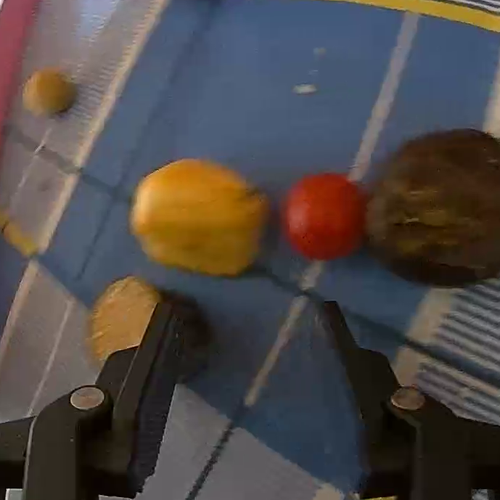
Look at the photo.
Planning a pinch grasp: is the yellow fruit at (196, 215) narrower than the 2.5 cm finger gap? No
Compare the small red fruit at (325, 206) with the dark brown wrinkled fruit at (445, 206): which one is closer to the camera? The dark brown wrinkled fruit
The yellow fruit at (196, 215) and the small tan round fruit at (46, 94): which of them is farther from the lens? The small tan round fruit
